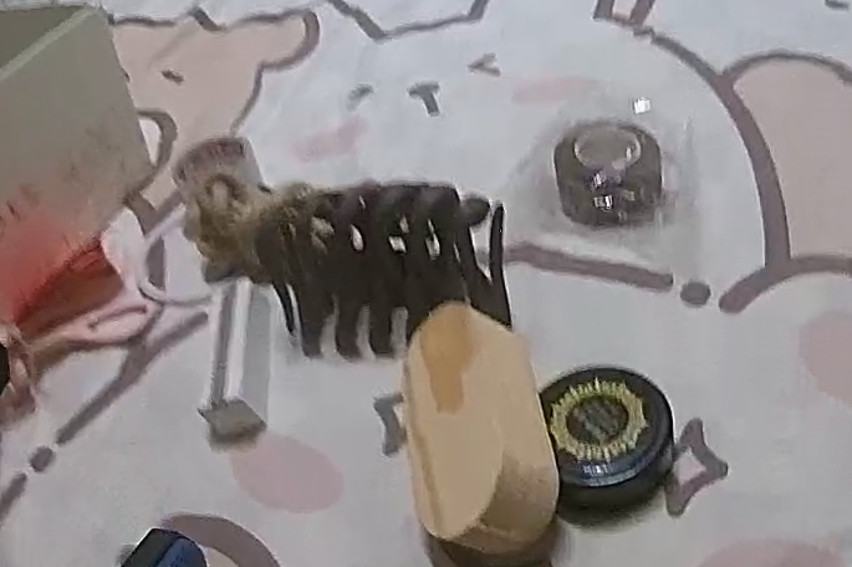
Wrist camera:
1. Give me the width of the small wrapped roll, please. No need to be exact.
Around 5 cm.
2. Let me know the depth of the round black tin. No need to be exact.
Around 24 cm.
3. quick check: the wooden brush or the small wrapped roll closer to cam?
The wooden brush.
